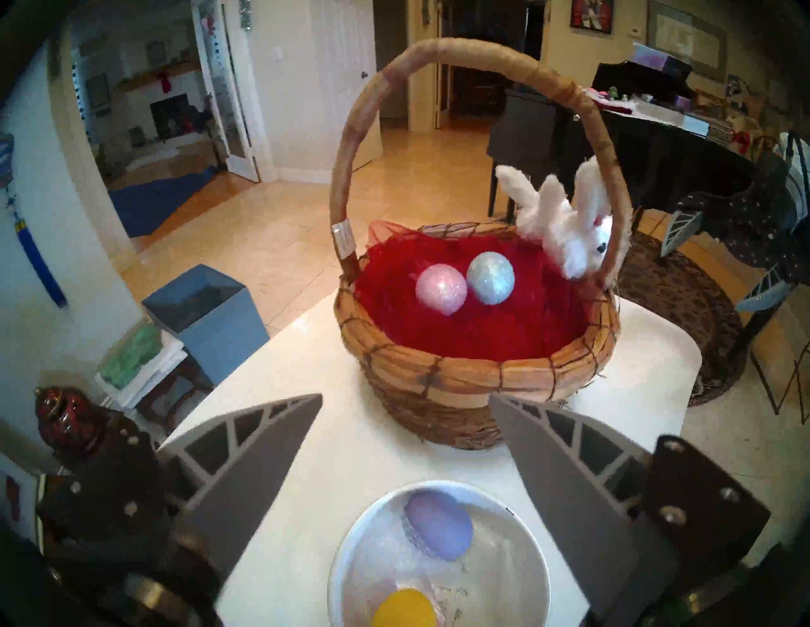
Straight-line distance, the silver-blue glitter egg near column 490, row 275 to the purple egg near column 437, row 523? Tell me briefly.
Roughly 18.4 cm.

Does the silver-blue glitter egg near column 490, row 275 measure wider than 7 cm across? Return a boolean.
False

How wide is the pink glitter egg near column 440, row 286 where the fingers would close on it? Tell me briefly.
Close to 3.9 cm.

